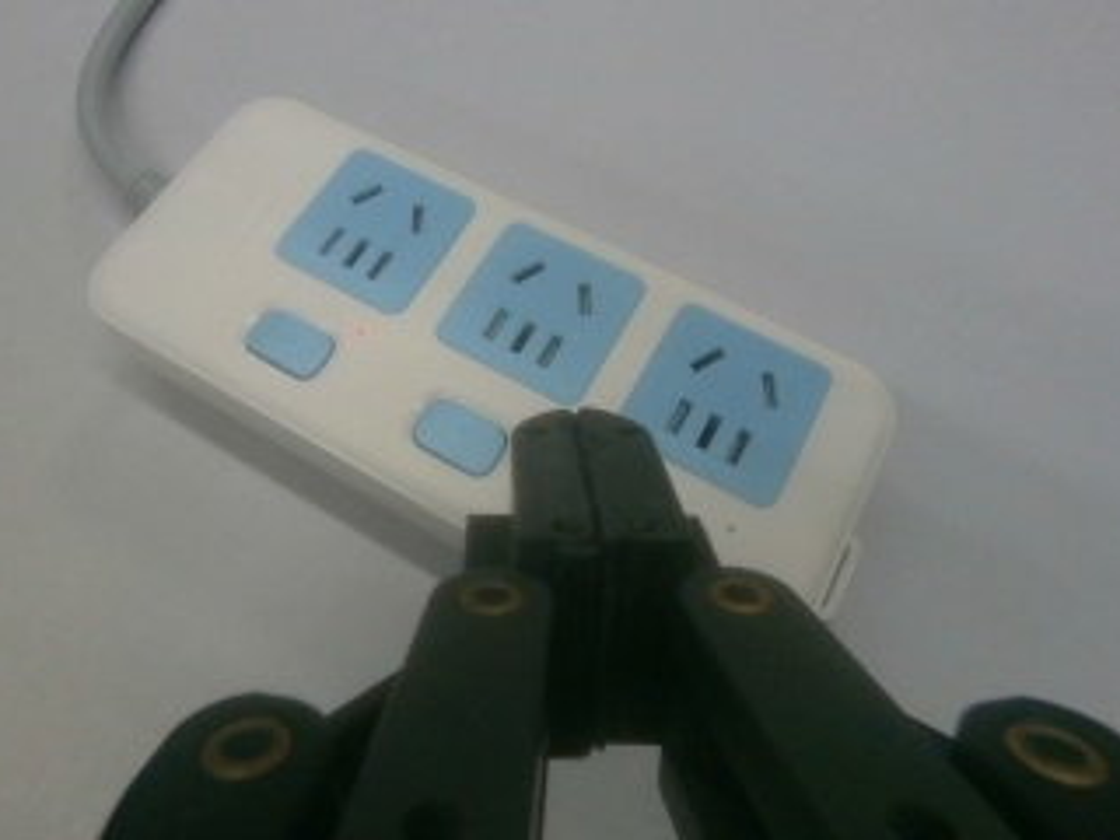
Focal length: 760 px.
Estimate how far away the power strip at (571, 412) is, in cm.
16.0
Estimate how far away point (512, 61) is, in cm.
22.2
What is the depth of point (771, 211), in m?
0.20
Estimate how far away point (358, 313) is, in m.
0.16
